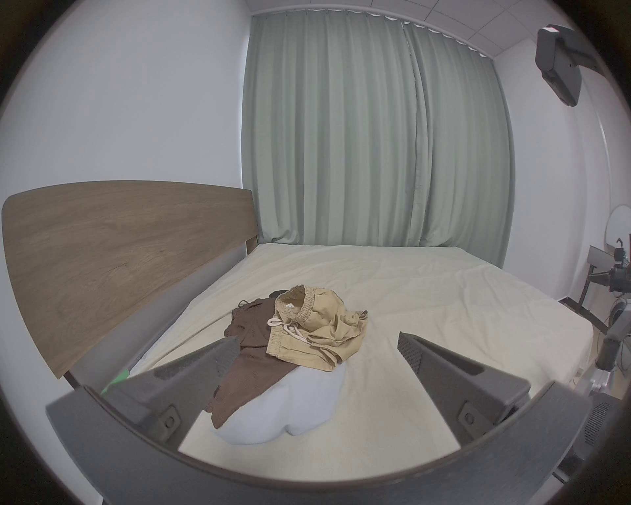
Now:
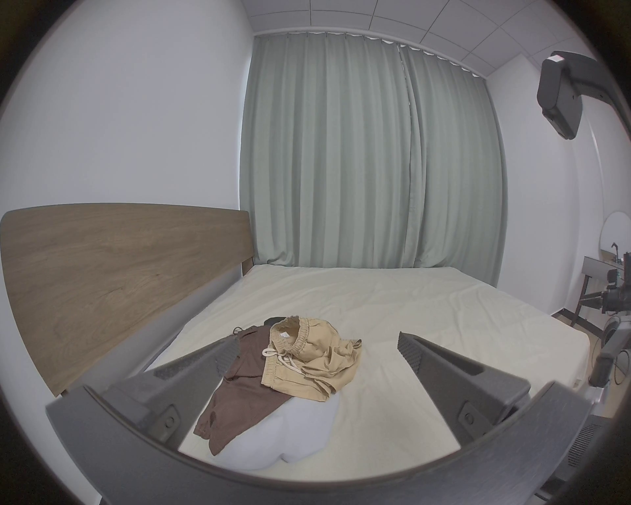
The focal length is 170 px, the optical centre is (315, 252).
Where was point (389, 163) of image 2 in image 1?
[395, 140]
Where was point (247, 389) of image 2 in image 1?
[252, 359]
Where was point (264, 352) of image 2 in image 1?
[269, 322]
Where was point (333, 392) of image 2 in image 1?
[339, 361]
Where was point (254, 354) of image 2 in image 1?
[260, 325]
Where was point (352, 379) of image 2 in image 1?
[358, 349]
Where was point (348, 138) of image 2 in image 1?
[352, 114]
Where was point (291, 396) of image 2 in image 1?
[296, 366]
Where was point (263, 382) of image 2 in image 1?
[268, 351]
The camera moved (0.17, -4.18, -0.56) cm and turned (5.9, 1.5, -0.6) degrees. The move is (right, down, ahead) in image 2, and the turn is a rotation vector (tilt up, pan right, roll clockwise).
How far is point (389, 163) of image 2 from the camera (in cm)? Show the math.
In image 1: (395, 140)
Lens distortion: too large to triangulate
Estimated depth ≈ 132.4 cm
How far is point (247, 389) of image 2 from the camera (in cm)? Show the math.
In image 1: (252, 359)
Lens distortion: too large to triangulate
Estimated depth ≈ 31.9 cm
